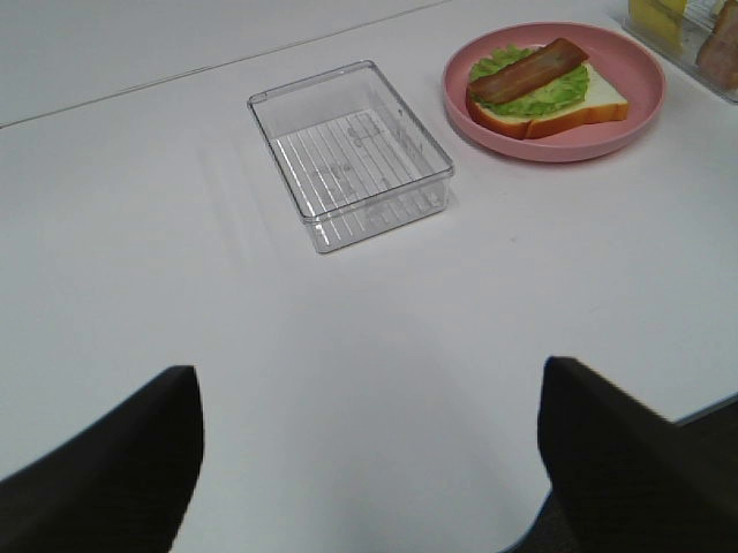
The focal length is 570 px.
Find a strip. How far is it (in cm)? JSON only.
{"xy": [559, 57], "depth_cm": 57.2}
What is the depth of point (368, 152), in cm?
55.8
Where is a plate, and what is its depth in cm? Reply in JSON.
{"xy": [620, 60], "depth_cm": 58.7}
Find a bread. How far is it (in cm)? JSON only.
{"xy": [603, 104], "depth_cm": 53.4}
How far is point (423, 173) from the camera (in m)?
0.526
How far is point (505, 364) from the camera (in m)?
0.395
